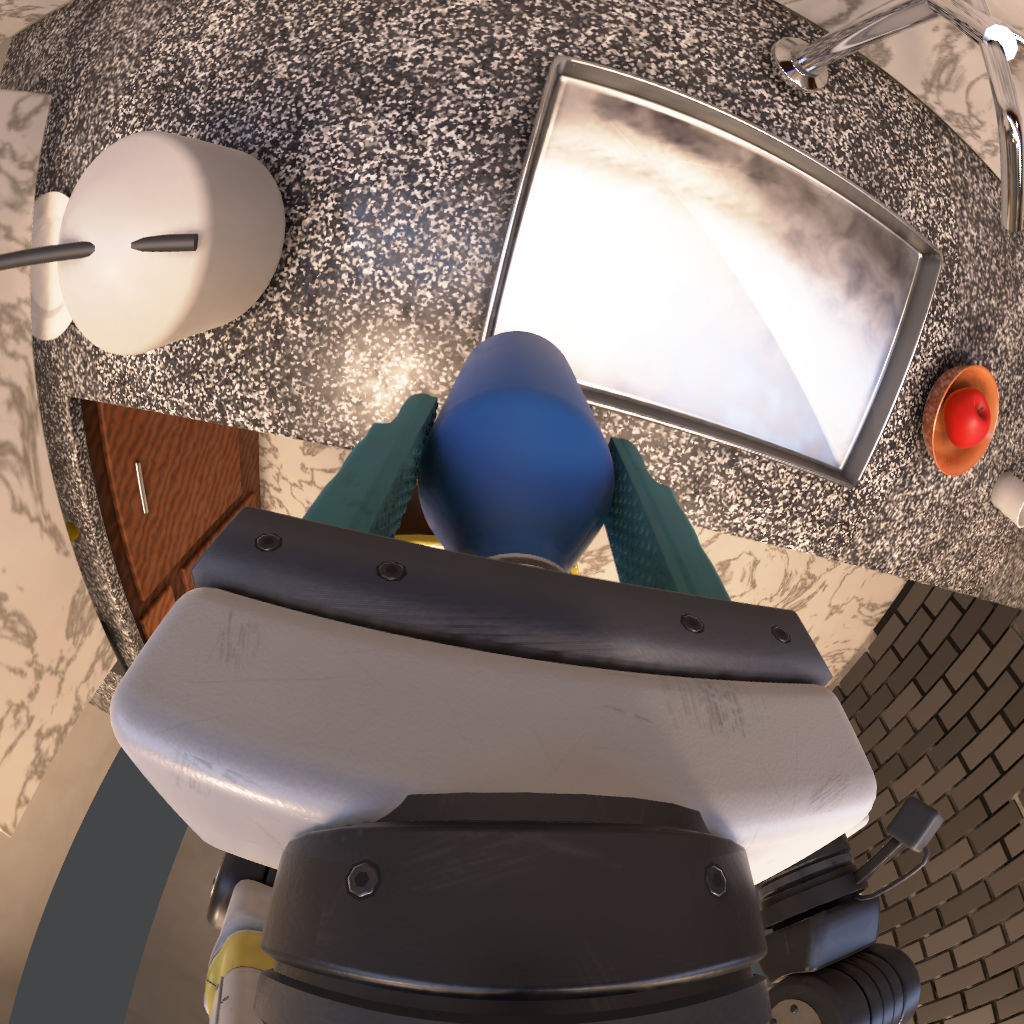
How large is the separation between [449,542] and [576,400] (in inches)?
2.68

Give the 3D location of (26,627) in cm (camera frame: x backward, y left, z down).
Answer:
(-51.1, 91.1, 21.7)

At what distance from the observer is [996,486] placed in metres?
0.582

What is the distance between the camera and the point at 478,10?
0.310 m

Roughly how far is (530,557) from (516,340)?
162 mm

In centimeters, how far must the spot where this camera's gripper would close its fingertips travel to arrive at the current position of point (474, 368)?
4.0

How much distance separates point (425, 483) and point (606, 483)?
58 millimetres

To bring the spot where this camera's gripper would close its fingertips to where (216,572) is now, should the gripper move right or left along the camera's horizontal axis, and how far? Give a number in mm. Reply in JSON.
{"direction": "left", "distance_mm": 46}

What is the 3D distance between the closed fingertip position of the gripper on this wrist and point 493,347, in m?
0.067

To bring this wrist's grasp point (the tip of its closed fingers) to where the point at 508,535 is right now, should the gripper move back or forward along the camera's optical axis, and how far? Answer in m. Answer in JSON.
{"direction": "back", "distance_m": 0.072}

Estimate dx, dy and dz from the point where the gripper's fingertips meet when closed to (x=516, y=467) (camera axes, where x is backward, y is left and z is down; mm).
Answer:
(58, 2, 15)

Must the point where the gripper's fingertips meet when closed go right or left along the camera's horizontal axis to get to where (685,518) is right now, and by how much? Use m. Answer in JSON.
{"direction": "right", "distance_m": 0.049}

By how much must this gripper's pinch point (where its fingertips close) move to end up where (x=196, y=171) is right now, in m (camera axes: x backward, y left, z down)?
(-0.076, 0.276, -0.267)

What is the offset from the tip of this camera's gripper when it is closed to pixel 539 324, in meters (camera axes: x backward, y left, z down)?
(-0.317, -0.028, -0.186)

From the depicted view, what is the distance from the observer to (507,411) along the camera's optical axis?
0.138m

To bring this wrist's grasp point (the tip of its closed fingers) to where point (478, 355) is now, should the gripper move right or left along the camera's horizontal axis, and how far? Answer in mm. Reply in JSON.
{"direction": "left", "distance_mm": 19}

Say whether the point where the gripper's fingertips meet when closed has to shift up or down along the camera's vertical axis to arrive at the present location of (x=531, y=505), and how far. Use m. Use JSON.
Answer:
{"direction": "down", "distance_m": 0.026}

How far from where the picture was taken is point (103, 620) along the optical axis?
82.6cm

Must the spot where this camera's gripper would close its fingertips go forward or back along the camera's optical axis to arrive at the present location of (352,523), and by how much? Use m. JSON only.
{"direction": "back", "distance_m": 0.090}

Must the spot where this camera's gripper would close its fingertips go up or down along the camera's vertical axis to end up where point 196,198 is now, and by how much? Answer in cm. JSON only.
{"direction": "up", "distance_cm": 24.1}
